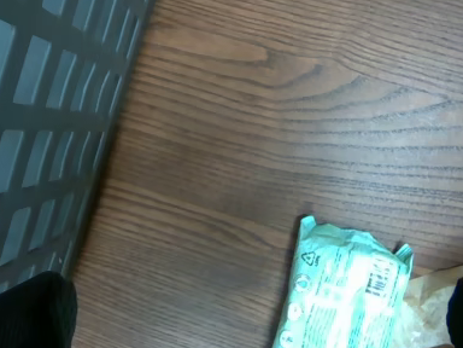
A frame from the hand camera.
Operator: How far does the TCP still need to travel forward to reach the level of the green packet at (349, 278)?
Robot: Approximately 12.6 cm
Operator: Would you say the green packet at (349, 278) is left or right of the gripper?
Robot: Right
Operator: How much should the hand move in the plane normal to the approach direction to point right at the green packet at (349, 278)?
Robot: Right 6.2 cm, down 11.4 cm
